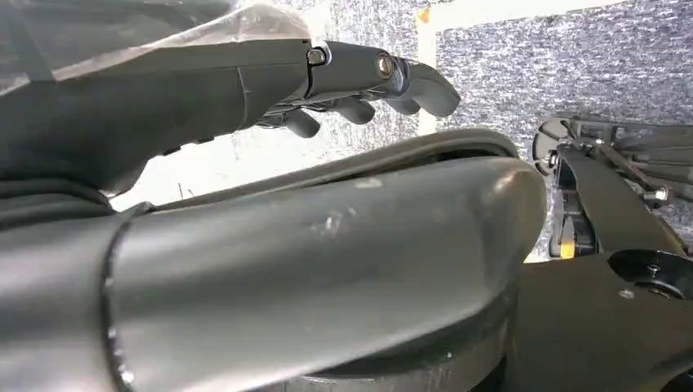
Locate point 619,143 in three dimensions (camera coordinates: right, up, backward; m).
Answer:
(0.414, 0.085, -0.537)

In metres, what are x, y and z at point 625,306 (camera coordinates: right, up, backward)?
(0.132, -0.053, -0.168)

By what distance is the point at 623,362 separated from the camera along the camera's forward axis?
0.136 metres

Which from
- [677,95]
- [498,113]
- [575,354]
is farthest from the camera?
[498,113]

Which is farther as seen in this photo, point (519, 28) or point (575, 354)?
point (519, 28)

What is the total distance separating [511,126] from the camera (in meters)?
0.696

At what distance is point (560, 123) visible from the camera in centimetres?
61.3

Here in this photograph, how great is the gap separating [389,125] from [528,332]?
0.771 metres

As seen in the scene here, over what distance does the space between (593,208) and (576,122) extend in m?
0.368

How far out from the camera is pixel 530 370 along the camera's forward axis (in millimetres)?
132

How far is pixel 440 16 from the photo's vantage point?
2.394 feet

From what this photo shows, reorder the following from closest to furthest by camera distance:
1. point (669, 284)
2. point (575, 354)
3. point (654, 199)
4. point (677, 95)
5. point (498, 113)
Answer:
point (575, 354), point (669, 284), point (654, 199), point (677, 95), point (498, 113)

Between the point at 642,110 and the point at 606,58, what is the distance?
99 millimetres

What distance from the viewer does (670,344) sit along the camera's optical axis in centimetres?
14.6

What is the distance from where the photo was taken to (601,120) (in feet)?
1.876

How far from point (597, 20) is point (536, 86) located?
0.429 ft

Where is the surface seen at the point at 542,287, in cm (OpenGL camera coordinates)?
(9.9, -4.7, -18.2)

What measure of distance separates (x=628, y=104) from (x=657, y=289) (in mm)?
465

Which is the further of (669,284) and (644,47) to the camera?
(644,47)

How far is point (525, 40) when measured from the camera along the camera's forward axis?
2.063 feet

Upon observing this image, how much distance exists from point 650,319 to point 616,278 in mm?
35

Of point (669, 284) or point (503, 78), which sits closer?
point (669, 284)

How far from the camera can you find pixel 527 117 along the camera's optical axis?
0.667 m
